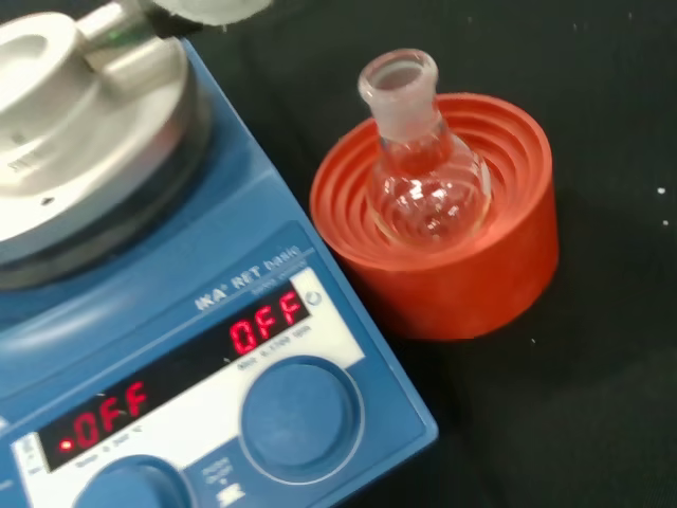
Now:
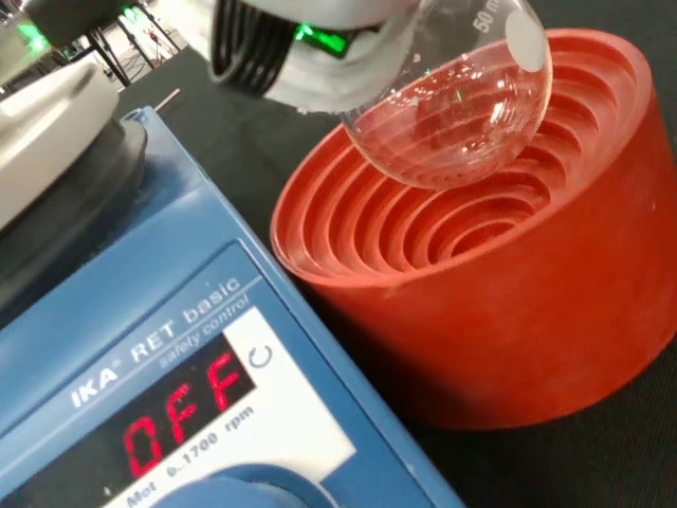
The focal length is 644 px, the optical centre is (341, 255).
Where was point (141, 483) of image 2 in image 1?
[245, 357]
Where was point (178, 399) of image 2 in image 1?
[263, 314]
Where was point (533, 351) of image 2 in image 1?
[457, 309]
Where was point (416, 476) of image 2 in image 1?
[394, 372]
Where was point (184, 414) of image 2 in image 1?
[268, 323]
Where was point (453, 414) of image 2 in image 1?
[405, 331]
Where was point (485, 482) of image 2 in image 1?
[418, 369]
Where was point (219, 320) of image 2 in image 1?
[288, 272]
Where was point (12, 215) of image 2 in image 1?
[144, 176]
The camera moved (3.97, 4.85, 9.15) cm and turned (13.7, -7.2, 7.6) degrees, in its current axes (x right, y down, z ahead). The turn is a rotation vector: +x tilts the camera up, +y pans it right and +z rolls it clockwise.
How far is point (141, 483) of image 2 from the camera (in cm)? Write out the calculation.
Match in image 1: (245, 357)
Lens distortion: small
With the camera's turn undone = (245, 357) rotated by (-13.7, 7.2, -7.6) degrees = (349, 530)
Disparity in x = 349 - 141 = 208 px
Pixels from centre = 349 - 341 = 8 px
Depth = (focal length * move right - pixels from centre * move ahead) / disparity = (644 * 3.97 - 8 * 9.15) / 208 = (2556.68 - 73.2) / 208 = 2483.48 / 208 = 11.9 cm
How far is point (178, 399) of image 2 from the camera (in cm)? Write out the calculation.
Match in image 1: (263, 314)
Lens distortion: small
With the camera's turn undone = (263, 314) rotated by (-13.7, 7.2, -7.6) degrees = (362, 480)
Disparity in x = 362 - 178 = 184 px
Pixels from centre = 362 - 341 = 21 px
Depth = (focal length * move right - pixels from centre * move ahead) / disparity = (644 * 3.97 - 21 * 9.15) / 184 = (2556.68 - 192.15) / 184 = 2364.53 / 184 = 12.9 cm
